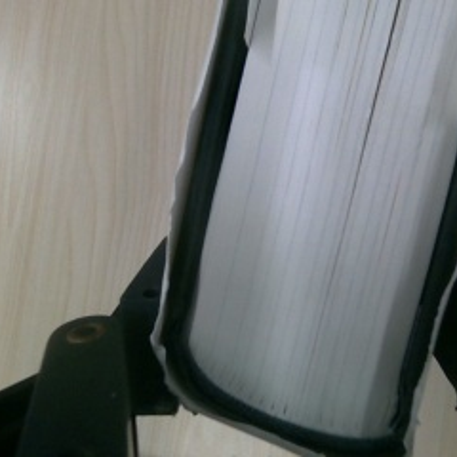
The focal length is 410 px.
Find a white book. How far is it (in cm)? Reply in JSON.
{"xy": [366, 71], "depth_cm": 6.9}
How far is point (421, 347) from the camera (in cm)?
7.8
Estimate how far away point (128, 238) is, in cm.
28.8
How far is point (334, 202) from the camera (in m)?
0.072
